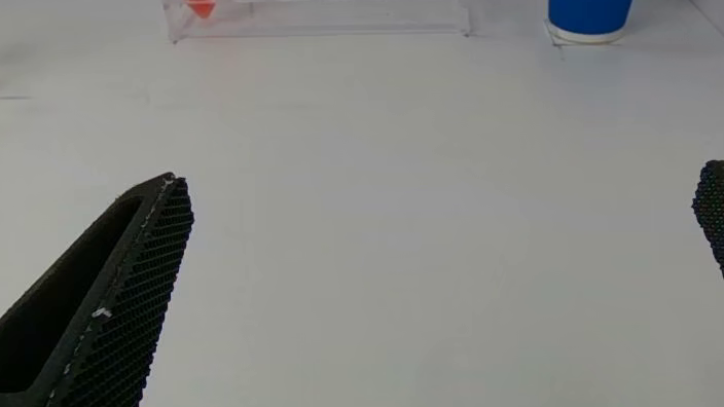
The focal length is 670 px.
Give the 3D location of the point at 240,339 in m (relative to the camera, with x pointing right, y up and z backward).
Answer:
(-0.051, -0.058, -0.285)

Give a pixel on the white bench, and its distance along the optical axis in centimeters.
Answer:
[396,270], 31.4 centimeters

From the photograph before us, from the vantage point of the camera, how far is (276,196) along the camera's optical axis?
365mm

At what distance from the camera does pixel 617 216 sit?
1.110 ft

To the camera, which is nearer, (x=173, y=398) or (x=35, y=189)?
(x=173, y=398)

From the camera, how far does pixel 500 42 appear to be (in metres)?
0.507

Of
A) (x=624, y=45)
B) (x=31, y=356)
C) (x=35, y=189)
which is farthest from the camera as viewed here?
(x=624, y=45)

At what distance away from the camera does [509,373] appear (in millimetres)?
263

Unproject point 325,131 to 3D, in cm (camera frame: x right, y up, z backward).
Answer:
(-2.2, 4.4, -41.6)

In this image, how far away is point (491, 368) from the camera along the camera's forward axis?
0.265m

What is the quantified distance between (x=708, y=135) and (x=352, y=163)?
0.707ft

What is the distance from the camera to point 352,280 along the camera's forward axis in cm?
31.0

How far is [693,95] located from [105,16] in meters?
0.473

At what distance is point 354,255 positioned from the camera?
1.061ft

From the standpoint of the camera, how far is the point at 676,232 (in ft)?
1.068

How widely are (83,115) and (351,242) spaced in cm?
22.4

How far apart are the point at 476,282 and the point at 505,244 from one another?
0.031 meters

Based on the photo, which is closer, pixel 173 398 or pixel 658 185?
pixel 173 398
